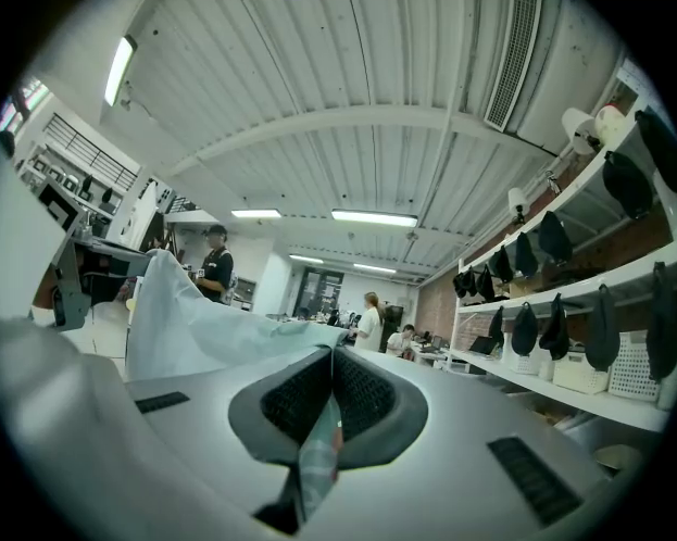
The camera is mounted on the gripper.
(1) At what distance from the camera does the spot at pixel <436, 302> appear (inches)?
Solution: 147.4 inches
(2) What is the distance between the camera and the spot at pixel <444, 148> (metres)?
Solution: 1.254 metres
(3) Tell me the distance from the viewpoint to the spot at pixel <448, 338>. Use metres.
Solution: 2.669 metres
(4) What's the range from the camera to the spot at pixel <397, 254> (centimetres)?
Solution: 418.0 centimetres
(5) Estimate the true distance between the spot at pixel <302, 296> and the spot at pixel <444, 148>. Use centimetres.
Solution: 505.1 centimetres
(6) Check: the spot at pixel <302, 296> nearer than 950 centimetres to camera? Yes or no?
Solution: yes
